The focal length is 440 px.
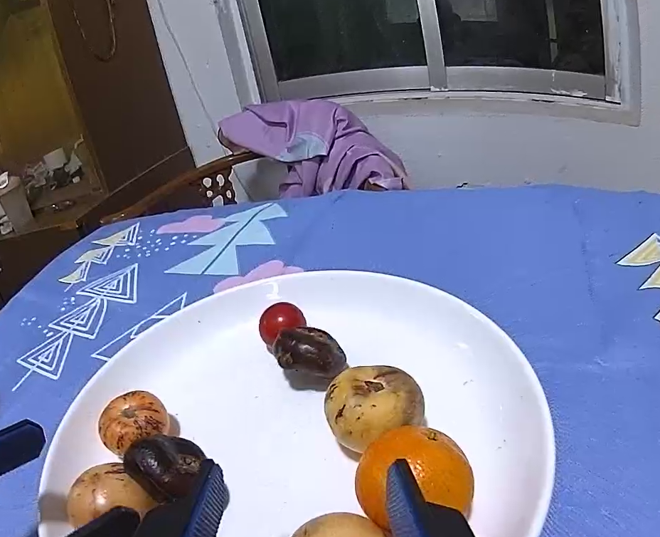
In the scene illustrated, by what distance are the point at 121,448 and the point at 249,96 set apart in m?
1.32

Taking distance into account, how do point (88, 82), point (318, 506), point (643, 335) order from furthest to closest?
point (88, 82) > point (643, 335) > point (318, 506)

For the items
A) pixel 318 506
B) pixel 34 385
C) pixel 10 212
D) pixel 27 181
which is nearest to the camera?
pixel 318 506

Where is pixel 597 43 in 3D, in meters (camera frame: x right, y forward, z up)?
(0.771, 0.991, 0.708)

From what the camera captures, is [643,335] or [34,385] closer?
[643,335]

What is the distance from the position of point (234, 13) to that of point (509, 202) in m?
1.18

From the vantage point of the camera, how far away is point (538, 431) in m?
0.16

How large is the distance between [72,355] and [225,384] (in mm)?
177

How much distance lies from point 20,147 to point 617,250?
1.64 m

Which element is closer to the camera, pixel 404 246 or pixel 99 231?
pixel 404 246

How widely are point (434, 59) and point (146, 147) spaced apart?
0.88 meters

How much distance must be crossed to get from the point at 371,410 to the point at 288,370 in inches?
3.71

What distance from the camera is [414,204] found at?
0.43 m

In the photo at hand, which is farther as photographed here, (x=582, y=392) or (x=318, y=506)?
(x=582, y=392)

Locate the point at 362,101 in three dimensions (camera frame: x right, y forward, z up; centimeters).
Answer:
(9.8, 124.2, 50.2)

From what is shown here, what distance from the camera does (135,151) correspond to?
1.16m

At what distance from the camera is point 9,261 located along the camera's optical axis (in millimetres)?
1080

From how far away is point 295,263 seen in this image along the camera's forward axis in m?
0.38

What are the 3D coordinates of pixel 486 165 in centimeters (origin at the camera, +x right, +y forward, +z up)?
(44.4, 118.2, 30.9)

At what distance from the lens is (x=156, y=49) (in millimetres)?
1203

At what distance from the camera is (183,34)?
3.907 feet

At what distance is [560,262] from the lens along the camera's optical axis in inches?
12.68

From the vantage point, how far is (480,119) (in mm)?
1125
